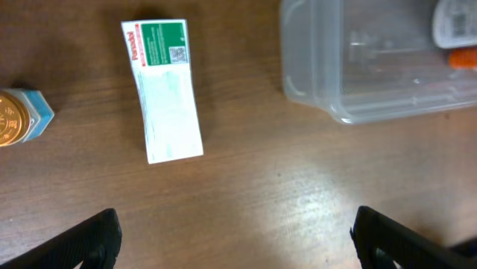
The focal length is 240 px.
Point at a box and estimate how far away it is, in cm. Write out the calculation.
Pixel: (165, 93)
Edges: (153, 20), (173, 160)
Apparent span = √((173 − 153)² + (160 − 20)²) = 141 px
Actual span ≈ 12.0 cm
Distance from the camera = focal length × actual span ÷ apparent span = 240 × 12.0 ÷ 141 = 20.4 cm
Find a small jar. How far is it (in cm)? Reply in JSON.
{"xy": [19, 123], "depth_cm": 16.5}
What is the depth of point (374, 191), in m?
0.348
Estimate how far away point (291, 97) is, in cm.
27.7
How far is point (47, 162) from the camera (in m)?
0.219
